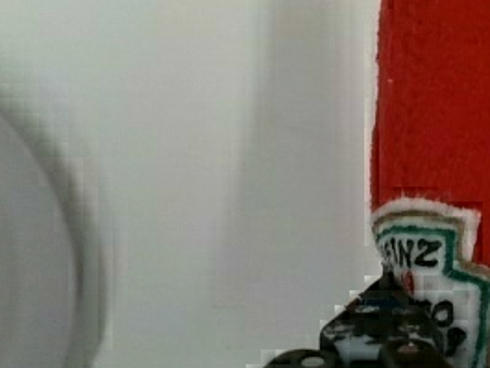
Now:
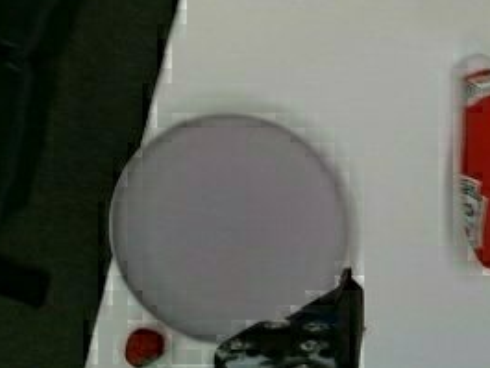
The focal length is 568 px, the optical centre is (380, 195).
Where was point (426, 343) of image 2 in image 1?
out of view
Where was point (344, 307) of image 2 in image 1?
on the gripper
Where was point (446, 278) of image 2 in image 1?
out of view
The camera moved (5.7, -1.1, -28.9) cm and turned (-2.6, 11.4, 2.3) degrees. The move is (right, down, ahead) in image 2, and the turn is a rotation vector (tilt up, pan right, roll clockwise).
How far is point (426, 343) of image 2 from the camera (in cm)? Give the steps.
In image 1: out of view, so can't triangulate
Depth: about 53.1 cm
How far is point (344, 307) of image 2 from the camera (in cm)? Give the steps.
In image 1: it moves with the camera, so can't triangulate
Depth: about 13.3 cm
